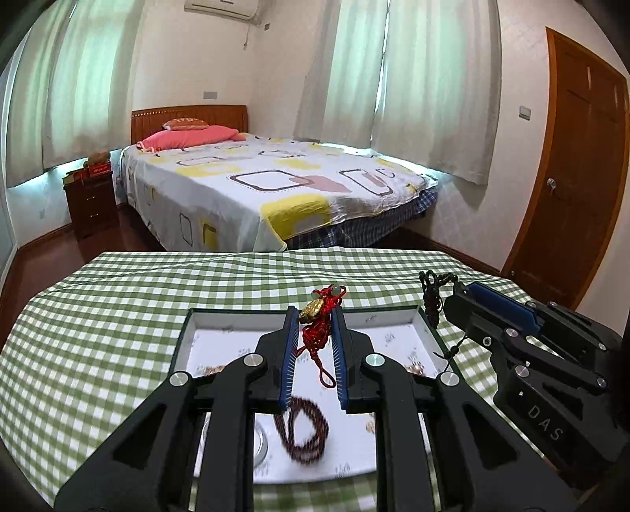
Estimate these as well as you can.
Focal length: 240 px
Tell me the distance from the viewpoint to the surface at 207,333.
around 28.5 cm
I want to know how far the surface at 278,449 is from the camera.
around 17.3 cm
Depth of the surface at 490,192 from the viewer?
around 126.9 cm
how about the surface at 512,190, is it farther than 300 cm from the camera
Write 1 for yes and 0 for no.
0
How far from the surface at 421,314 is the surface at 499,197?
around 147.4 cm
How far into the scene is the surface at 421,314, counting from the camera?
around 32.3 cm
